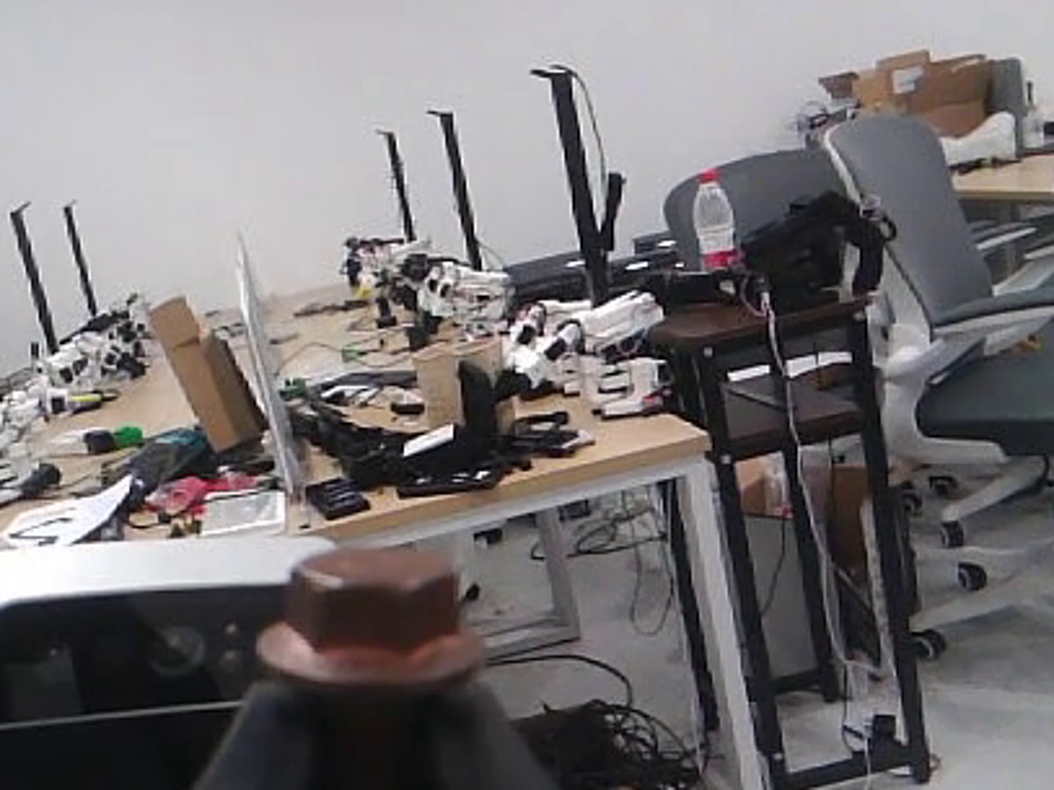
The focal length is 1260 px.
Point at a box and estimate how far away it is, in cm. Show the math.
Location: (941, 89)
Edge pixels: (819, 82), (987, 98)
Apparent size = sqrt((987 - 819)^2 + (98 - 82)^2) = 169 px
True size: about 58.0 cm
Distance from the camera = focal length * true size / apparent size = 1260 * 58.0 / 169 = 432.4 cm
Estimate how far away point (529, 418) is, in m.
2.03
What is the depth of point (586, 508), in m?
3.66
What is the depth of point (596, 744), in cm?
213.7
